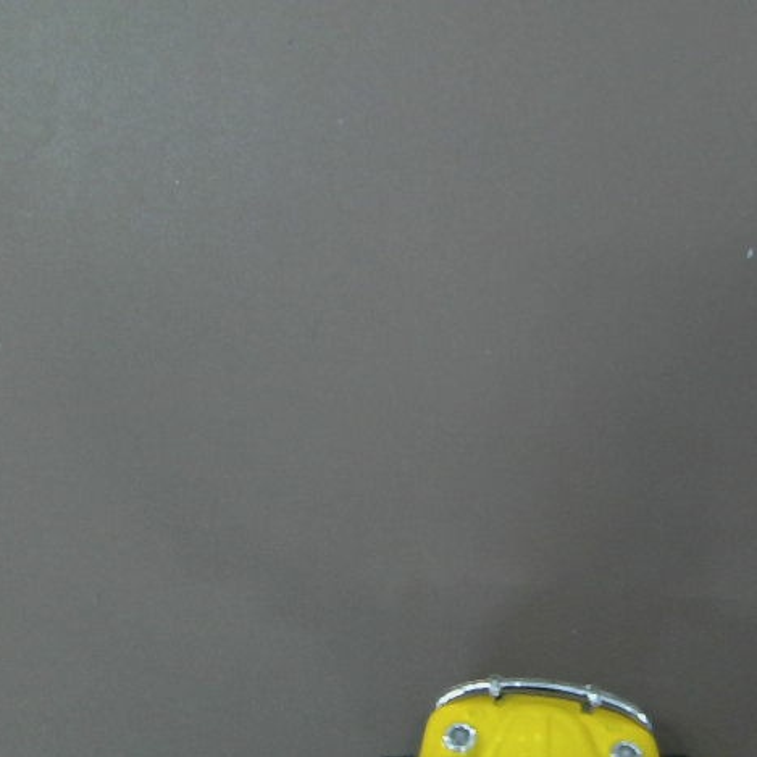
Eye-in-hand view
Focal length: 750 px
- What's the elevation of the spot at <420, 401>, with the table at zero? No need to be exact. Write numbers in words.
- Zero centimetres.
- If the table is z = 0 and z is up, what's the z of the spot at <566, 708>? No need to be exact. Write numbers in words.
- Two centimetres.
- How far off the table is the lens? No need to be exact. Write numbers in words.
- Seventeen centimetres.
